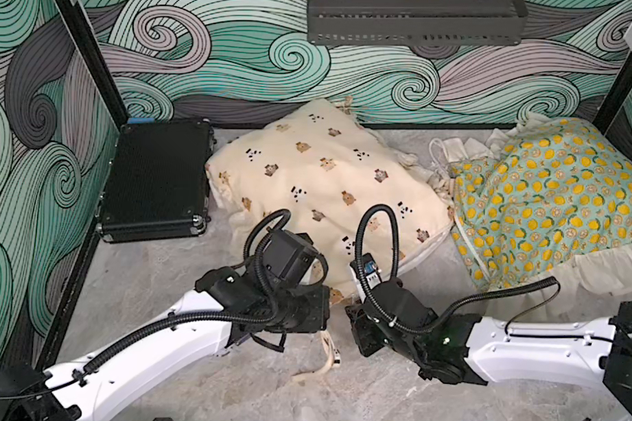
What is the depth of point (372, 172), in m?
1.005
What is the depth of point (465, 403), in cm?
82.9
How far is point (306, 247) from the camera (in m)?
0.651
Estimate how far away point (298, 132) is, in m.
1.065
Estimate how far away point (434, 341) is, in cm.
66.3
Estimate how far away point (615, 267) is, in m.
0.964
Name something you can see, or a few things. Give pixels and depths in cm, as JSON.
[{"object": "green lemon print pillow", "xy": [538, 201], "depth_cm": 102.2}]
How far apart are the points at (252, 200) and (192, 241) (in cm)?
16.5
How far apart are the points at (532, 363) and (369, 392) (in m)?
0.379
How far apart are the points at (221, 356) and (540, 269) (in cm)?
60.5
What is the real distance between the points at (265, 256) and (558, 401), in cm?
56.5
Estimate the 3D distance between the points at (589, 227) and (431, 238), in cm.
29.7
